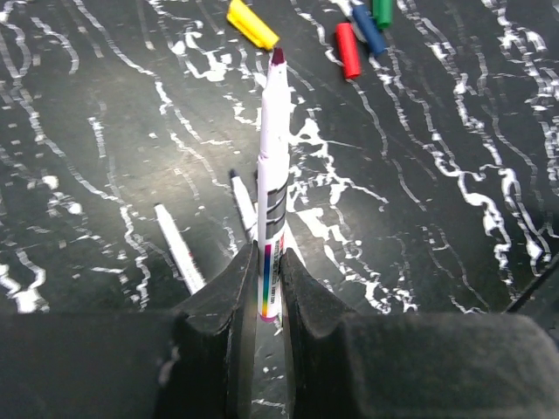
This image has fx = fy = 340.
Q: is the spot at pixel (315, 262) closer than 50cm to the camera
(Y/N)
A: Y
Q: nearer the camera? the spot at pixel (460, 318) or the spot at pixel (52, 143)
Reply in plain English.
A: The spot at pixel (460, 318) is closer to the camera.
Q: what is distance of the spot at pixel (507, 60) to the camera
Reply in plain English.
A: The depth is 33.4cm.
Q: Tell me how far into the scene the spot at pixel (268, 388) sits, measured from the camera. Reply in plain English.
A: Estimated at 24.9cm.
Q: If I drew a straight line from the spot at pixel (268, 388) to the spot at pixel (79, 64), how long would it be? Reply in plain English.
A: Around 25.9cm, point to point.
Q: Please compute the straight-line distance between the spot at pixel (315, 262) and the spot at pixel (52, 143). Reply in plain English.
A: Just about 19.7cm.
